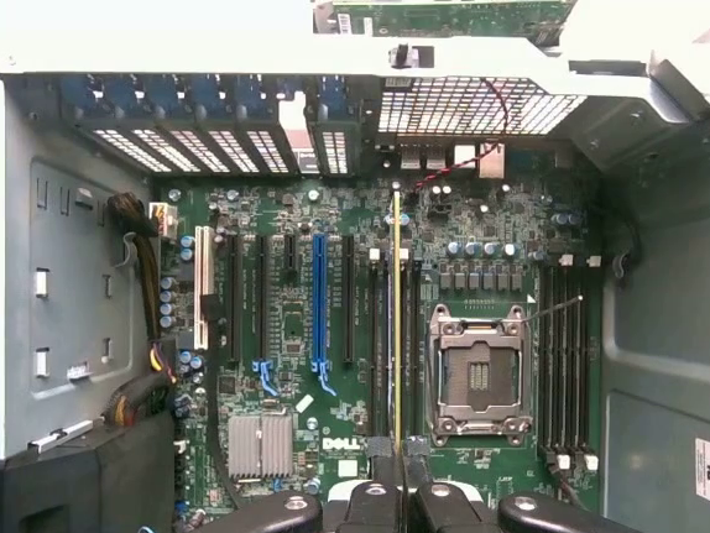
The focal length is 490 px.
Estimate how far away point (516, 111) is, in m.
0.281
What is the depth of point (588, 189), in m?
0.358
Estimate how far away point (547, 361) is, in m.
0.356
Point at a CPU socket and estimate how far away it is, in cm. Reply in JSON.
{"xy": [478, 382], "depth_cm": 35.3}
